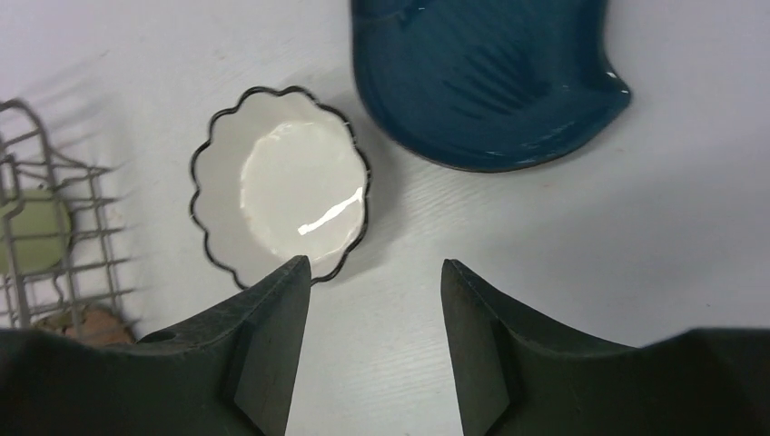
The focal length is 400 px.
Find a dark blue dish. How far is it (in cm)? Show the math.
Pixel: (493, 90)
Edge pixels: (357, 85), (626, 85)
Size in the image = 626 - 357 = 269 px
Real size ~ 15.4 cm
Distance = focal length * real size / size in the image = 400 * 15.4 / 269 = 22.9 cm
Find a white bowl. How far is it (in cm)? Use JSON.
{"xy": [279, 167], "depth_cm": 30.4}
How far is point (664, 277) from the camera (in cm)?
23.1
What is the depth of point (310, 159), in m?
0.295
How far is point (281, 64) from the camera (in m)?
0.308
